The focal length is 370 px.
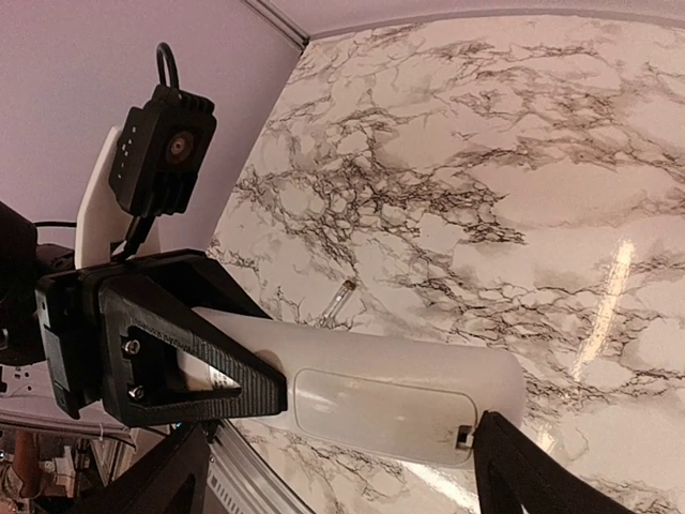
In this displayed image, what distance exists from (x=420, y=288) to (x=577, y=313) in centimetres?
16.7

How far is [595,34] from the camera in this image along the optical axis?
31.5cm

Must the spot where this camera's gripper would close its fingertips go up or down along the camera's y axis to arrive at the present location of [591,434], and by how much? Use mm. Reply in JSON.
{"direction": "down", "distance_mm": 101}

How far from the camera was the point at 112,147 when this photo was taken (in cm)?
13.2

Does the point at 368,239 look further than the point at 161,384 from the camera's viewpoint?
Yes

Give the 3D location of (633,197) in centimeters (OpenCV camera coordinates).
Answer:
(27.9, -5.3, 26.4)

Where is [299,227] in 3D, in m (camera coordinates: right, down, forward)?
(-0.052, -0.039, 0.541)

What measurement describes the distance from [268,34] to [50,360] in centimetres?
80.7

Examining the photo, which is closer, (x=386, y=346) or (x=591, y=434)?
(x=386, y=346)

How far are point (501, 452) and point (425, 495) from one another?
30.3 cm

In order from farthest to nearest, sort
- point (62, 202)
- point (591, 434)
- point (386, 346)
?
point (62, 202) → point (591, 434) → point (386, 346)

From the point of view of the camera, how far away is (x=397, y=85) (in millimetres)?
500

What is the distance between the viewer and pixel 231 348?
12.4 cm

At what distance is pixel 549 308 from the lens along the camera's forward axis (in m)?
0.29

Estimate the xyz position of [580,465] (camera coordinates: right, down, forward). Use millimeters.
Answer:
(210, 180, 230)

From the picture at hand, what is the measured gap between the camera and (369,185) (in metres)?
0.48

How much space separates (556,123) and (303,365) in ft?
1.22

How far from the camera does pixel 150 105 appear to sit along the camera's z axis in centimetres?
12.4

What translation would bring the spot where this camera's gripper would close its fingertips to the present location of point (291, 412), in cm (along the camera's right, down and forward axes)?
(-1.7, 0.5, 2.9)

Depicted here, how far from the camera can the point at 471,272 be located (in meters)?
0.35

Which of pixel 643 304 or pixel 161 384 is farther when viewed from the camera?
pixel 643 304

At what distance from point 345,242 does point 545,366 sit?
0.934 ft

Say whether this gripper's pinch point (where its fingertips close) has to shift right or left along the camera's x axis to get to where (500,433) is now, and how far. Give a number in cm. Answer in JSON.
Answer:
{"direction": "right", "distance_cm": 4.0}

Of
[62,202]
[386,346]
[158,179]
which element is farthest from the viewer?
[62,202]

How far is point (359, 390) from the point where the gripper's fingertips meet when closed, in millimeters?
19

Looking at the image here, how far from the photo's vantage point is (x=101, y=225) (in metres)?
0.14

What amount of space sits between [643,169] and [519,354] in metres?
0.22
